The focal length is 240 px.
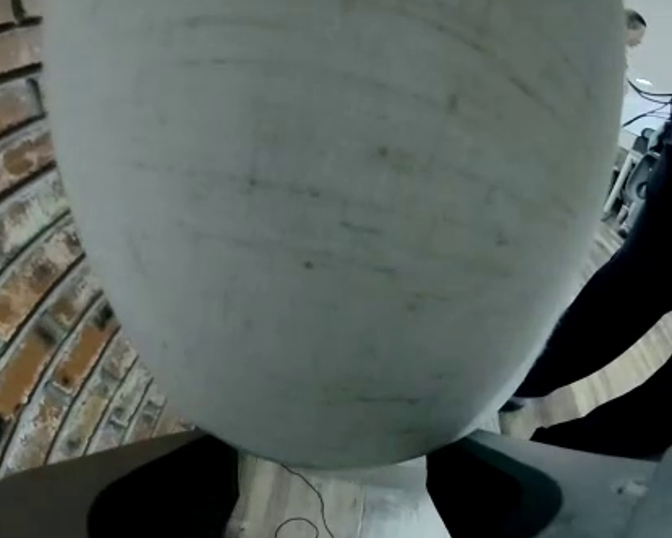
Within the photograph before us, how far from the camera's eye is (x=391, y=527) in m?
0.359

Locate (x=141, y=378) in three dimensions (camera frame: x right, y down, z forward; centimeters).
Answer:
(-33.0, 17.4, 32.5)

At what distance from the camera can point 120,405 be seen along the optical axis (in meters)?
0.272

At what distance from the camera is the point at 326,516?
0.382 m

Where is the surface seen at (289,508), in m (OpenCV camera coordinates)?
(-0.109, 0.530, 0.394)

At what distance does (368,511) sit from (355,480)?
7.8 cm

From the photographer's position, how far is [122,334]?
29.8 centimetres

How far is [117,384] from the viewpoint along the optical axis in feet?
0.901

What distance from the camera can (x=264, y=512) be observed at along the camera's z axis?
1.252 feet

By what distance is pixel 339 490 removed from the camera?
1.405 ft

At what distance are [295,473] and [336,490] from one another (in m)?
0.104

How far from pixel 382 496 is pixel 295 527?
0.697 ft

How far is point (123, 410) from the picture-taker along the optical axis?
276 millimetres

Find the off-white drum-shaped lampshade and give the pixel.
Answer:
[324,161]

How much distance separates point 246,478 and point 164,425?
248mm
